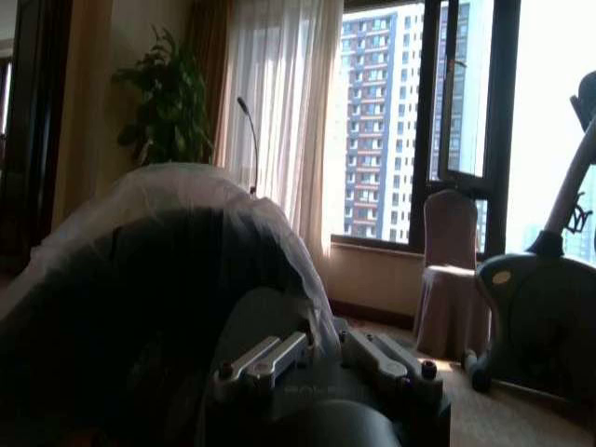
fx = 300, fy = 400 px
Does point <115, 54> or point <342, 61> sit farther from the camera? point <342, 61>
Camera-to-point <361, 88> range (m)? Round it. ~2.9 m
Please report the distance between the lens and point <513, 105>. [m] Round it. ~2.4 m
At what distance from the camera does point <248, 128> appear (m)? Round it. ~3.1 m
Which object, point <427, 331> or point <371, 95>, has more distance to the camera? point <371, 95>
